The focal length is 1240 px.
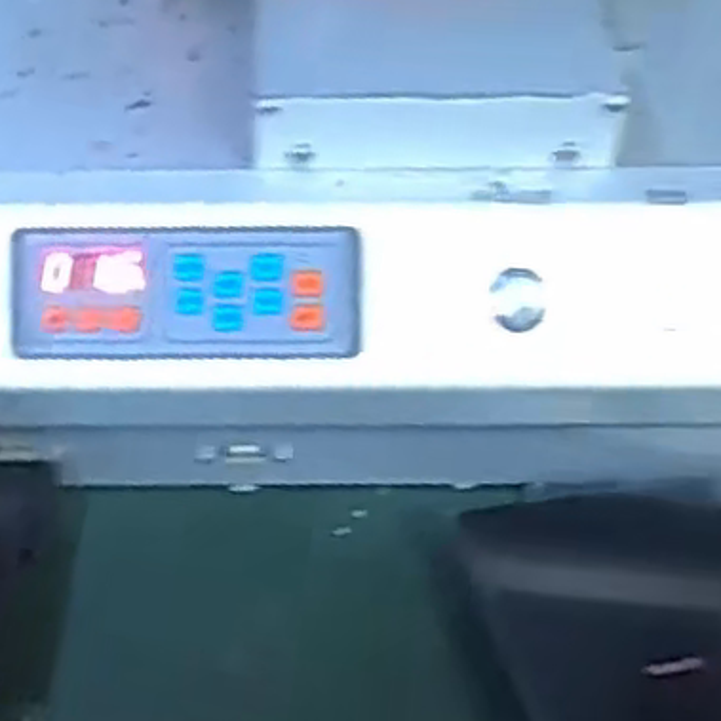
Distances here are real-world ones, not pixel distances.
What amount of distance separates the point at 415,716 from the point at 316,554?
0.237 ft

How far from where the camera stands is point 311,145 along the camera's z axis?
1.366 ft

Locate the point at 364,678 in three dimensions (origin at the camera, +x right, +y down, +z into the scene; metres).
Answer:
(0.001, 0.109, 0.433)

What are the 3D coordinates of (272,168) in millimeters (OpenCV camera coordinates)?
(-30, -65, 417)

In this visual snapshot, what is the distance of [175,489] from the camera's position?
1.561 ft

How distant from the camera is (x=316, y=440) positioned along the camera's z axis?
466 millimetres

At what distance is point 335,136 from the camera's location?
417 mm

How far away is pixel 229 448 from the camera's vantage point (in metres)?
0.461

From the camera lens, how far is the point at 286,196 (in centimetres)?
41.5

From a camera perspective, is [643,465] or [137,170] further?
[643,465]

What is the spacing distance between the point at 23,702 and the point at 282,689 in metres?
0.088

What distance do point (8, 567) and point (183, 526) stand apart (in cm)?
7.0

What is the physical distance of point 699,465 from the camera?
1.522 feet

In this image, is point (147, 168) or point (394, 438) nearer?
point (147, 168)

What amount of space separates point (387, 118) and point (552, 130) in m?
0.055

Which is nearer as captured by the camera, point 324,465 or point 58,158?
point 58,158

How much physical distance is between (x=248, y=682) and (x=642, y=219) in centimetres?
20.6

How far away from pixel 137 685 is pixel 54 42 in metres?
0.237

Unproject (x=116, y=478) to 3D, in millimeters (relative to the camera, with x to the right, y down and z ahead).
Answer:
(-94, 46, 475)

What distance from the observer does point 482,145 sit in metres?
0.420

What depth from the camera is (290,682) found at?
1.425ft
